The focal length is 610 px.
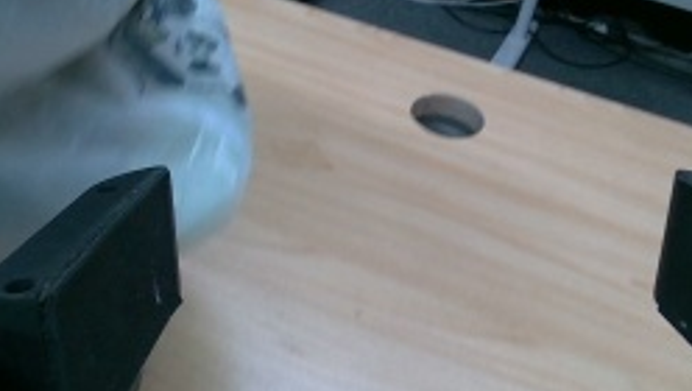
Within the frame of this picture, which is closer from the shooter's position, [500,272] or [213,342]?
[213,342]

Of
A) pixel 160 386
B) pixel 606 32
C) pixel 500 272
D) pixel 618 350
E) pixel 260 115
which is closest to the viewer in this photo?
pixel 160 386

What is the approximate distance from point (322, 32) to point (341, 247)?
22.1 centimetres

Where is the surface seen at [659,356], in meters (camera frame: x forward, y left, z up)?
(0.279, -0.145, -0.074)

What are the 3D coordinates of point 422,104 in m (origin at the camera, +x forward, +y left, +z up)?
(0.411, -0.053, 0.062)

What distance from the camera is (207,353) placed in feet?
0.851

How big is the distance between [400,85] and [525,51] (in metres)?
1.446

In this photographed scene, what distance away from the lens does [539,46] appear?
1.767 m

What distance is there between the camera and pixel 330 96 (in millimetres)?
404

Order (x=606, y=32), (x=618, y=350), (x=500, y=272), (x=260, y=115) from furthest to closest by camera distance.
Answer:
(x=606, y=32)
(x=260, y=115)
(x=500, y=272)
(x=618, y=350)

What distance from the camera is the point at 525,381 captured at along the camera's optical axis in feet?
0.865

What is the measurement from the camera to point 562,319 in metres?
0.289

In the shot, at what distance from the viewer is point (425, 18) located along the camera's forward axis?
182.4 cm

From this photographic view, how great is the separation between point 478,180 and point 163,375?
202 mm

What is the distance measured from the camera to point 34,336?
0.062 meters

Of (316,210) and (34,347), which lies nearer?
(34,347)

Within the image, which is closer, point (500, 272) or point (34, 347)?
point (34, 347)

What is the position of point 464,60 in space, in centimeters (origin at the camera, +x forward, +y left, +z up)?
(46.0, -9.2, 10.5)

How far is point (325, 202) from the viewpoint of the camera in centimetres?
33.2

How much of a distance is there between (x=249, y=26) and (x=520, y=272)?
280 millimetres

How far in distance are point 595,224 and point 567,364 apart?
0.098 m

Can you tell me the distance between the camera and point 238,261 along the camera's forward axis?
29.6 cm

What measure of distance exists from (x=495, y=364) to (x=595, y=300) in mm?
69
